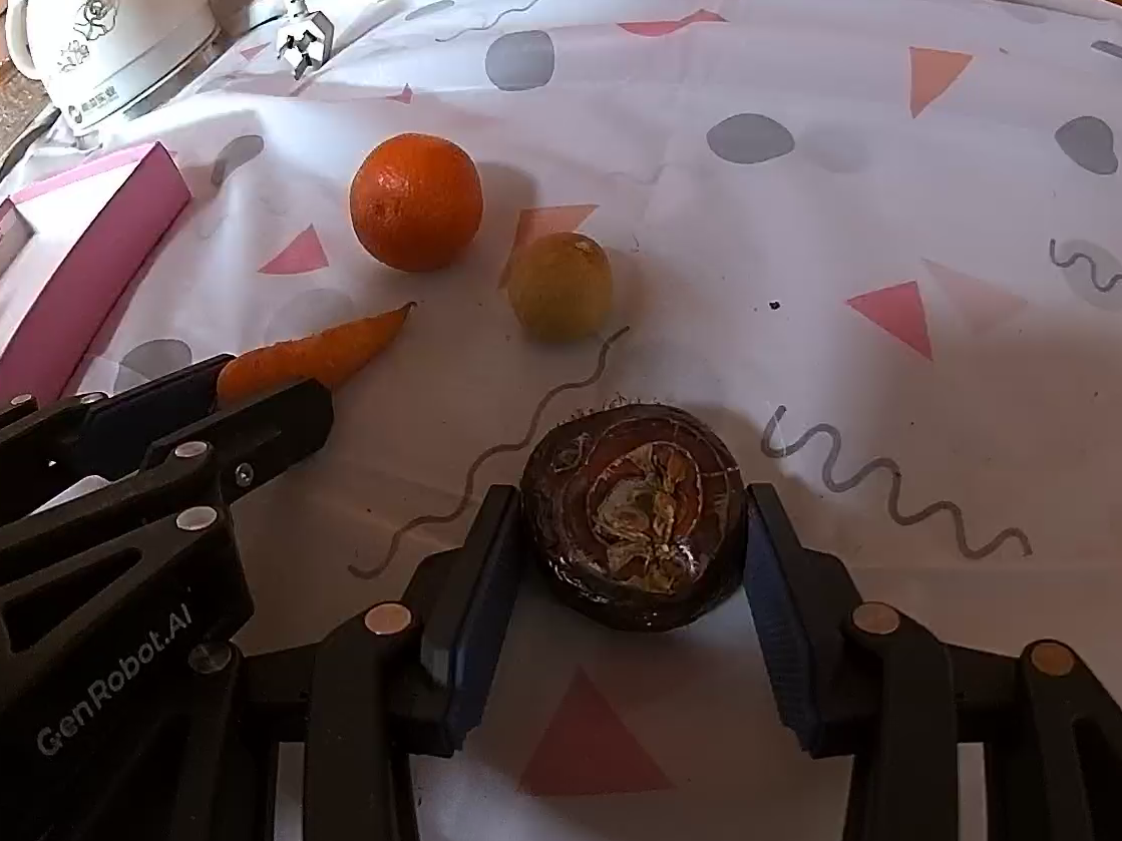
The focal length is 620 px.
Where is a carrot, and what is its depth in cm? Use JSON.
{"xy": [333, 354], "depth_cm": 14.3}
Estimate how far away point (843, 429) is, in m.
0.13
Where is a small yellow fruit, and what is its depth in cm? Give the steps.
Position in the image: (562, 286)
Edges: (559, 233), (559, 342)
Size in the image = 342 - 233 = 109 px
Real size: about 2.7 cm
Distance = focal length * real size / size in the image = 620 * 2.7 / 109 = 15.4 cm
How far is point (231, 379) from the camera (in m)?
0.13
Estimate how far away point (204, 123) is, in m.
0.25
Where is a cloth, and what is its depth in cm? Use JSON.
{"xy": [1063, 318], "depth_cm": 14.5}
